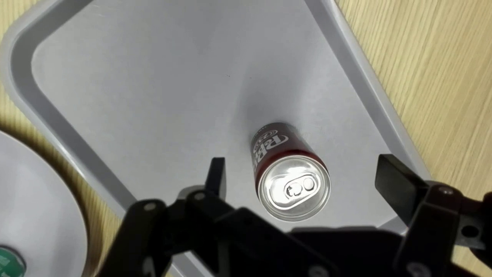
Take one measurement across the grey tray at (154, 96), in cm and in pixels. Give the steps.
Physical size ≈ 37.3 cm
Edges: (19, 108), (398, 117)
Size in pixels = sqrt((398 - 19)^2 + (117 - 108)^2) = 379 px
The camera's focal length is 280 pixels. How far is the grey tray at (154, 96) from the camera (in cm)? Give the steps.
Depth = focal length * physical size / size in pixels = 280 * 37.3 / 379 = 27.6 cm
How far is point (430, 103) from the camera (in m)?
0.300
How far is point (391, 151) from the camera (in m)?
0.313
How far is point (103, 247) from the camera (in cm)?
33.6
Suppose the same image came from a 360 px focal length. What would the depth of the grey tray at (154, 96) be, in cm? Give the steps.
Depth = focal length * physical size / size in pixels = 360 * 37.3 / 379 = 35.4 cm
